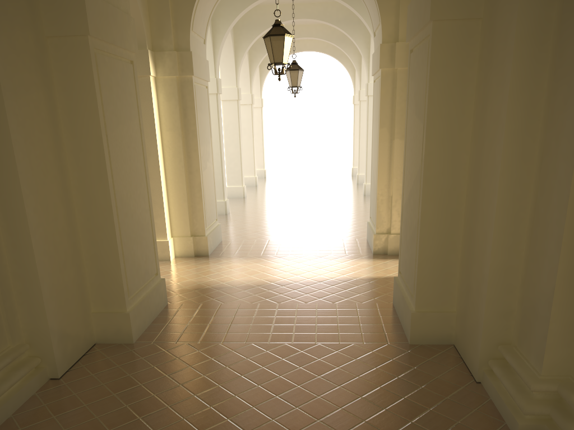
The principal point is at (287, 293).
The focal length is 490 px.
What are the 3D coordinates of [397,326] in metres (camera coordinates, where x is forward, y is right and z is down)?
(6.62, 1.49, 0.45)

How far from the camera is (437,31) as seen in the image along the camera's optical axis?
4995mm

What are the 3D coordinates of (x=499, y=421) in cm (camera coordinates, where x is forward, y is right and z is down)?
(447, 193, 117)

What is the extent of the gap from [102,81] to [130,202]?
57.8 inches

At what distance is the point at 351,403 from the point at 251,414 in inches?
38.7

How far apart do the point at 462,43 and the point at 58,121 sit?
14.5ft

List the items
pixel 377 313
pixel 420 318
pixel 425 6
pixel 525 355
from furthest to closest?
pixel 377 313, pixel 420 318, pixel 425 6, pixel 525 355

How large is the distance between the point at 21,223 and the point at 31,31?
1.95 meters

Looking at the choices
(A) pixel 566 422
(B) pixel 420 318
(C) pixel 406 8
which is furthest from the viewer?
(C) pixel 406 8

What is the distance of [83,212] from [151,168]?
4.14m

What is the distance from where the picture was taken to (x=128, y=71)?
6305 mm

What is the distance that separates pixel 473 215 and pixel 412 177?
46.2 inches

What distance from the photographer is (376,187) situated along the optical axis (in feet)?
32.8

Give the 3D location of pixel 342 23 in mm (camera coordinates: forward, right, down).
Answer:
(17047, 1937, -9367)

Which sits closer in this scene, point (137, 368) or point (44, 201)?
point (44, 201)

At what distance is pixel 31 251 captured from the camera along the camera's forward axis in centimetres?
499

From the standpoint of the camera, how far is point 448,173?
17.8 ft

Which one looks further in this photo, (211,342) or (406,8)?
(406,8)

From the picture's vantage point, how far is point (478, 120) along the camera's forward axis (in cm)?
505

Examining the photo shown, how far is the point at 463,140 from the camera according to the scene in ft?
17.4

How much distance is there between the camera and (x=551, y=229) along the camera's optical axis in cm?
405

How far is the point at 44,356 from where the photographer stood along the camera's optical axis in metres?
5.38

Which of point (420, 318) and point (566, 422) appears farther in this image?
point (420, 318)
